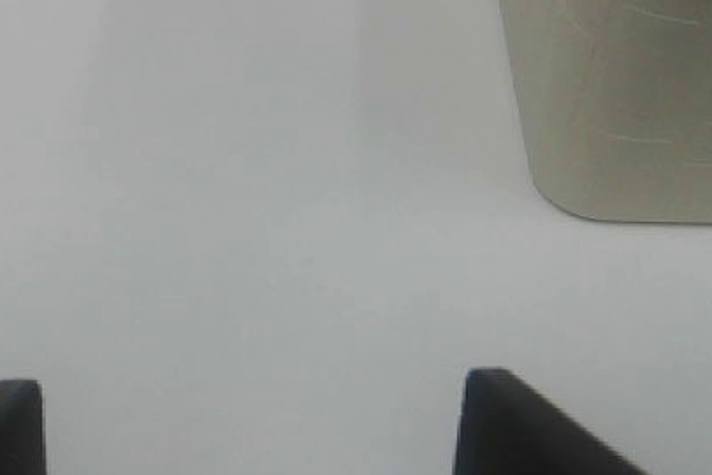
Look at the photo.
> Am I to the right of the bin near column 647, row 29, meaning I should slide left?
No.
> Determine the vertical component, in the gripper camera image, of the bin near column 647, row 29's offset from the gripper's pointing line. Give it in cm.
Up: 1.8 centimeters.
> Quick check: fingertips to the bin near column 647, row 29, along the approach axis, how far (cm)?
22.4 centimeters.
